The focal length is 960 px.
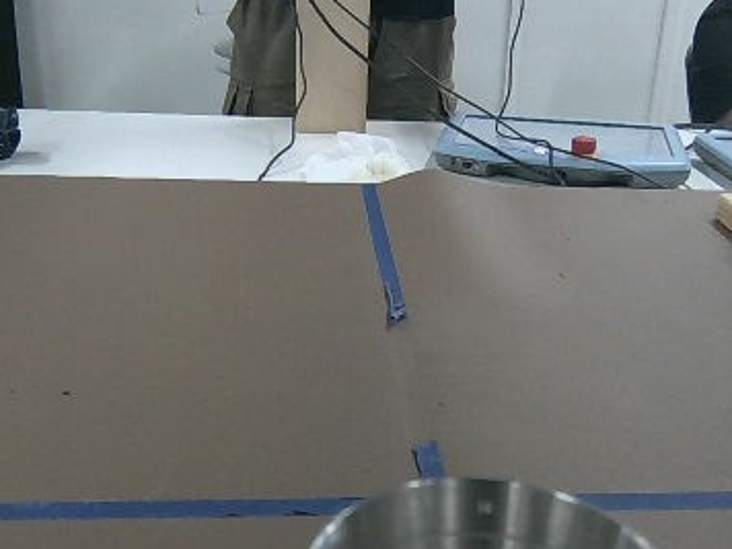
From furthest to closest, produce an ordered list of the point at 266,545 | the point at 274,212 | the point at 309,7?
the point at 309,7
the point at 274,212
the point at 266,545

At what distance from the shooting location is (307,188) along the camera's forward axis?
692 mm

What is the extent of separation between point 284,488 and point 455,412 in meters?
0.088

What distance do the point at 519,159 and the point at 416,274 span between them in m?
0.577

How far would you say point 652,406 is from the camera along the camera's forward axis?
40.4 cm

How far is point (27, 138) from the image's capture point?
3.934ft

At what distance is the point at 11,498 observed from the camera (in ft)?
1.084

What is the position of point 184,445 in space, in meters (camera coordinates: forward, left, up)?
(0.366, 0.069, -0.065)

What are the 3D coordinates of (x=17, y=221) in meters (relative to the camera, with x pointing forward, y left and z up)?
(0.603, 0.215, 0.033)

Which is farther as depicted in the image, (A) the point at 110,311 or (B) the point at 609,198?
(B) the point at 609,198

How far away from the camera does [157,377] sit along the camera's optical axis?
16.42 inches

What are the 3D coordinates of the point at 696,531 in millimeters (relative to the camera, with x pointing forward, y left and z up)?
(322, -114, -89)

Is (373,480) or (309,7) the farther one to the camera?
(309,7)

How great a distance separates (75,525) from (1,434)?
7.0 cm

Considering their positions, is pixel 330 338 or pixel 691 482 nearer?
pixel 691 482

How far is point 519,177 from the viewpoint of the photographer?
1.106 meters

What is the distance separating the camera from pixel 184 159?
113.9 cm

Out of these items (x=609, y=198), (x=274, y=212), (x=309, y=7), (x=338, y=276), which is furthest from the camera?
(x=309, y=7)

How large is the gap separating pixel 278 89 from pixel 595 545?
5.000 ft

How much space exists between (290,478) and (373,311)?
0.158 m

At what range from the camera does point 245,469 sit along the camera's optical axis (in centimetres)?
35.1

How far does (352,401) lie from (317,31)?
0.912 m

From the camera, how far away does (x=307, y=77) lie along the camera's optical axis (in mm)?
1255
